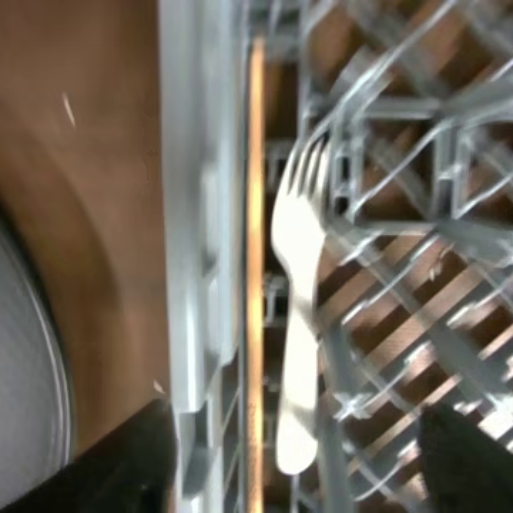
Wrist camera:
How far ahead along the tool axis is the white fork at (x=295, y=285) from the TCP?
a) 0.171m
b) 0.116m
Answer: b
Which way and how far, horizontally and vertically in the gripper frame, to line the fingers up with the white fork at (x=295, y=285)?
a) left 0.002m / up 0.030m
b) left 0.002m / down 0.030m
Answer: b
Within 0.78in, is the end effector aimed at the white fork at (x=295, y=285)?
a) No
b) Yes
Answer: a
